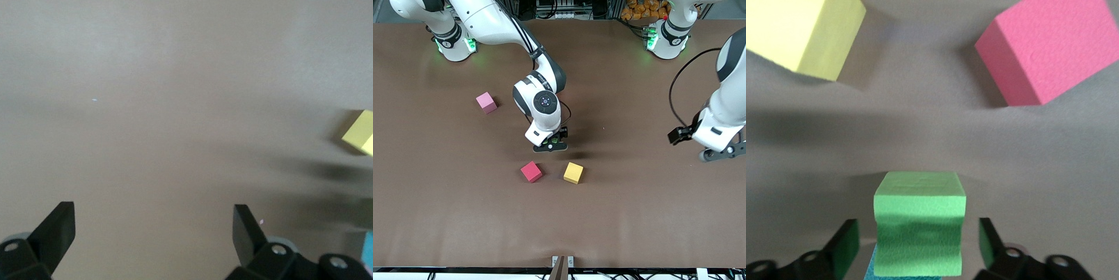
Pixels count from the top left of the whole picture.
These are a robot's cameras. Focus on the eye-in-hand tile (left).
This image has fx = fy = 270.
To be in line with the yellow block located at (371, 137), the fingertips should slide 32.7 centimetres to the right.
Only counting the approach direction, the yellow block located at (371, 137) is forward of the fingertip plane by 26.1 centimetres.
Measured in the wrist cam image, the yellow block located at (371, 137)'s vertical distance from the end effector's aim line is 0.5 centimetres up.
